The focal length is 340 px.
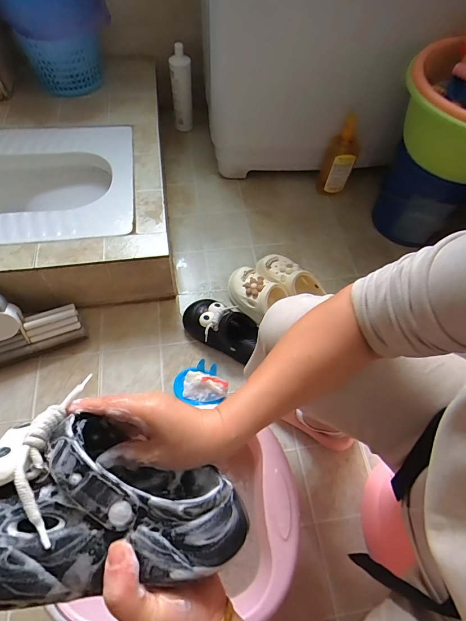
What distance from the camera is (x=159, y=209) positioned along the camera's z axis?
2.883 ft

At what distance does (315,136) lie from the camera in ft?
3.242

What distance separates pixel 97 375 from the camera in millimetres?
826

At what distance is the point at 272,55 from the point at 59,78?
2.680 ft

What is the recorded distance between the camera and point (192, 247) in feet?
3.452

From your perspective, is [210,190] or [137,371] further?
[210,190]

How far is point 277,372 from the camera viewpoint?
0.342 m

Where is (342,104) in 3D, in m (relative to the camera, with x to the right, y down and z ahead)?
(0.270, -0.510, 0.847)

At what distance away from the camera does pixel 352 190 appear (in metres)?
1.102

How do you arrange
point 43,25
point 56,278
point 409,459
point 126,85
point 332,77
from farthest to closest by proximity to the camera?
point 126,85 > point 43,25 > point 56,278 > point 332,77 > point 409,459

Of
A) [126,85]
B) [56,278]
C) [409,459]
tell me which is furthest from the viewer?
[126,85]

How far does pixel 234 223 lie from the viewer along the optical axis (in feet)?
3.582

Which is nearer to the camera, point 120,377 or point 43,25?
point 120,377

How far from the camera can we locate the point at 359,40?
589 mm

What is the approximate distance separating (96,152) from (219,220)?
15.88 inches

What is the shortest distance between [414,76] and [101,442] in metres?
0.944

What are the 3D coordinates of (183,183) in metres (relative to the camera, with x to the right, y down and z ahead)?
(-0.171, -0.436, 1.177)

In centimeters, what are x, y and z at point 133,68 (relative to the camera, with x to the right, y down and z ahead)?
(-35.6, -86.9, 122.6)

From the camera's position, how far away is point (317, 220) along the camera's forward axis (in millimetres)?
1103

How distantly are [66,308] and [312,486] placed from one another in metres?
0.710

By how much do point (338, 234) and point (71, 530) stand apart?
1.000m

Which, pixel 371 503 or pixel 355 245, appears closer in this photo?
pixel 371 503

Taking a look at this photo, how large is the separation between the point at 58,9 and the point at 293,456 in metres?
1.287
